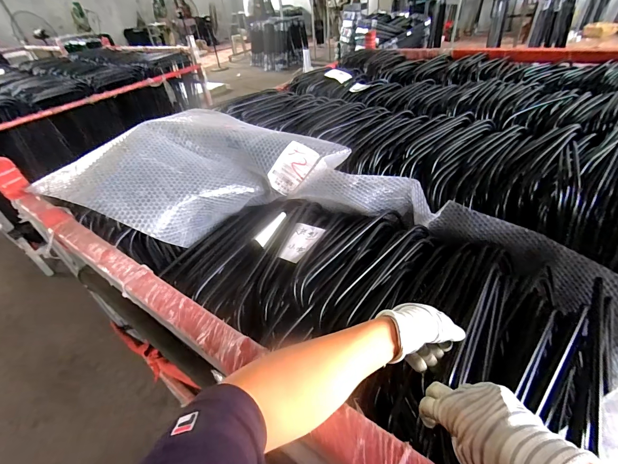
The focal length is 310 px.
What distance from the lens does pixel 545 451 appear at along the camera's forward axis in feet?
0.785

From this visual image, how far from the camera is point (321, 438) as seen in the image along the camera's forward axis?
0.275 m

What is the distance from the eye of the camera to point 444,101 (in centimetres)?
101.8

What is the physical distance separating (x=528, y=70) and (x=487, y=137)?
0.751 meters

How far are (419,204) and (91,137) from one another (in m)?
2.330

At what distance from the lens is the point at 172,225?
63.9 centimetres

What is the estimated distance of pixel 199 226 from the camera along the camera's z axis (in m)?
0.714

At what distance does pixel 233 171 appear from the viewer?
72.5cm

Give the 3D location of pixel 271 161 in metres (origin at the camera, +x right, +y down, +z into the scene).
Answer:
(-0.087, -0.162, 0.712)

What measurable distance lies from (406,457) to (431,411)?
8.9 centimetres

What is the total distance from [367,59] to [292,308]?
4.694ft

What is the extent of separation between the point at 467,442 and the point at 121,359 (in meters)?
1.708

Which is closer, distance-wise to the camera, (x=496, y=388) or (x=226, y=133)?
(x=496, y=388)

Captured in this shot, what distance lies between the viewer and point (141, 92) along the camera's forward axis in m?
2.212

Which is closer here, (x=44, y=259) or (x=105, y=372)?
(x=105, y=372)

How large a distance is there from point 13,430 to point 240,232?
160.6 centimetres

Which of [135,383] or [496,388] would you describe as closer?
[496,388]

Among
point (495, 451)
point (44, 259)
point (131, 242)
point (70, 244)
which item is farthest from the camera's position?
point (44, 259)

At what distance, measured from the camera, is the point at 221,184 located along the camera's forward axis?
0.692m

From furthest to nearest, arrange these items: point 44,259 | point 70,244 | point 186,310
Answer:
point 44,259 > point 70,244 > point 186,310

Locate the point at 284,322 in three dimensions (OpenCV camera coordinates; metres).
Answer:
(-0.040, 0.150, 0.511)

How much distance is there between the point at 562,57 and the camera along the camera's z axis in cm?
132.3

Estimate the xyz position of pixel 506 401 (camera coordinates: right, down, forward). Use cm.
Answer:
(18.0, 15.5, 28.2)
